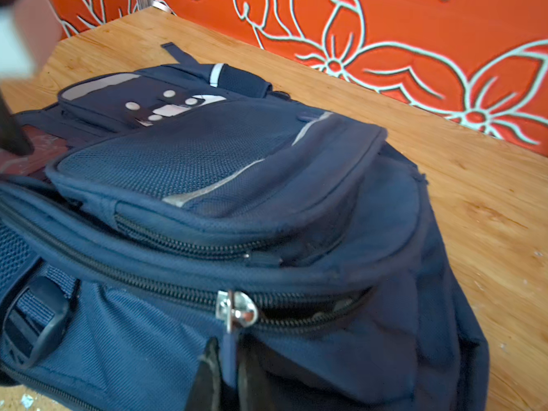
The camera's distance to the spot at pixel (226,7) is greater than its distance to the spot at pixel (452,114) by 77 millimeters.
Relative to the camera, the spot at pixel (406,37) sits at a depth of 456 millimeters.
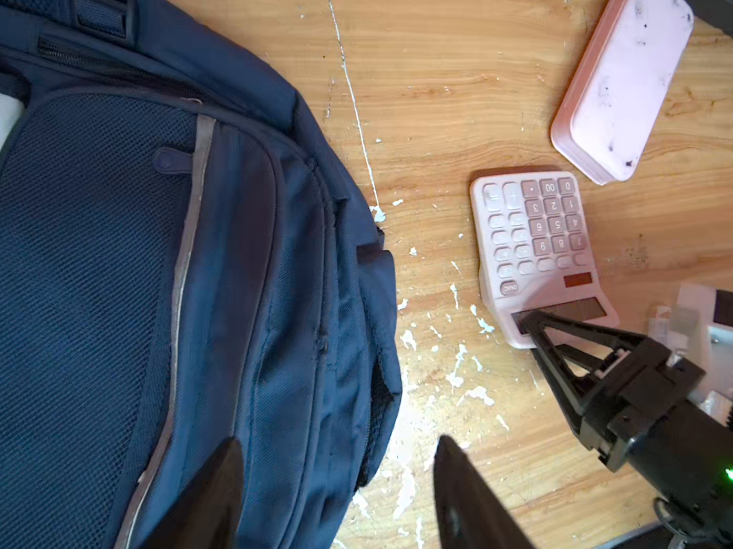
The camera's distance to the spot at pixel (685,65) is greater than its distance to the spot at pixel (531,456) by 59 millimeters.
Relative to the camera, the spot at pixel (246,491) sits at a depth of 175 millimeters.
